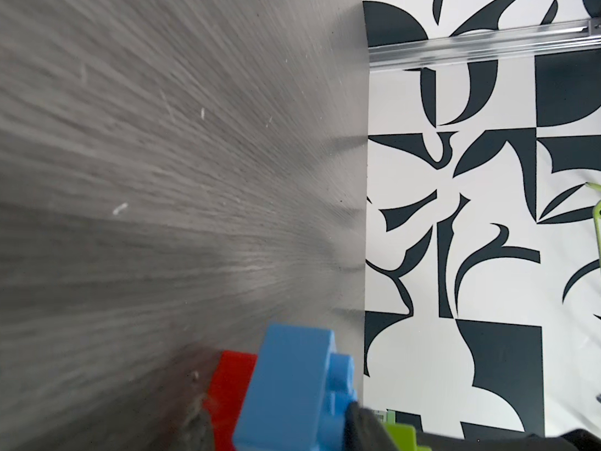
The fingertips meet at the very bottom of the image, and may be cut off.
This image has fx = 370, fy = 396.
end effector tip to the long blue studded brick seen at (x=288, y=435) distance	1.7 cm
